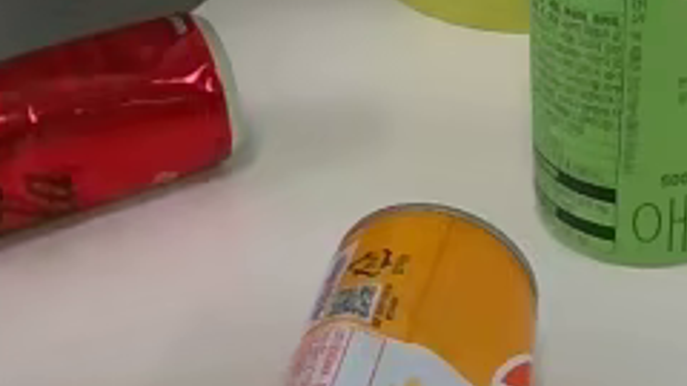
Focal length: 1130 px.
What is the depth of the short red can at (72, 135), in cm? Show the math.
Actual span ≈ 5.3 cm
Edge pixels: (46, 49), (94, 208)
Span in the image = √((94 − 46)² + (208 − 49)²) = 166 px
Depth = focal length × actual span / span in the image = 1130 × 5.3 / 166 = 36.1 cm
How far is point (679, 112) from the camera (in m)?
0.293
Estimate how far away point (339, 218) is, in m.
0.357
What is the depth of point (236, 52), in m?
0.469
